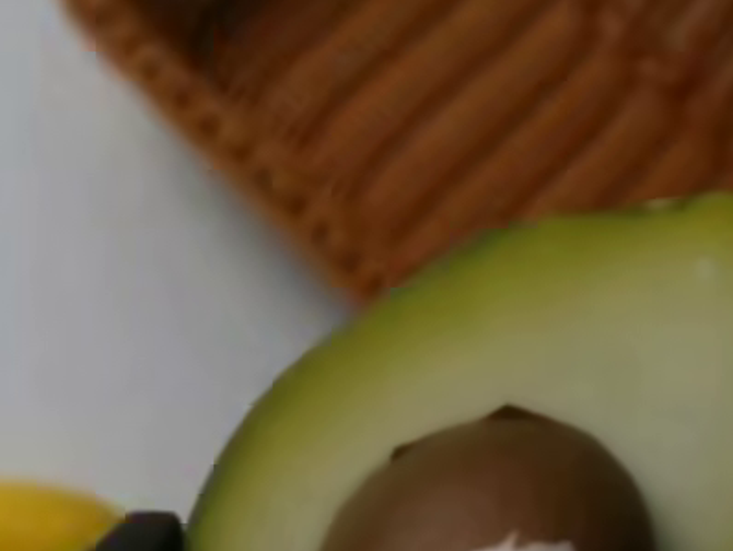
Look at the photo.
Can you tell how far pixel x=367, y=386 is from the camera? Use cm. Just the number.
11.1
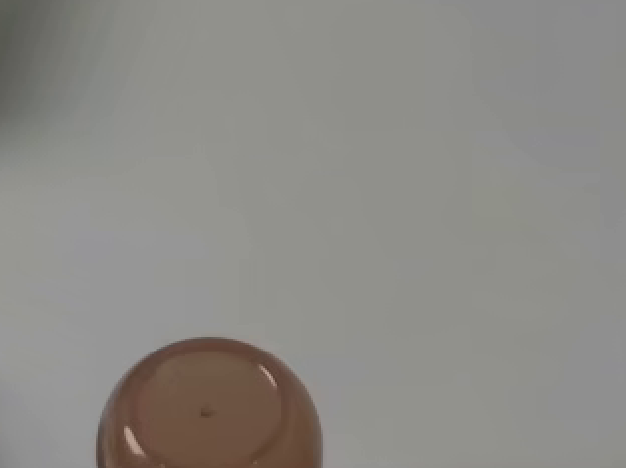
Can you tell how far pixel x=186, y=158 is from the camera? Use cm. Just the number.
52.1
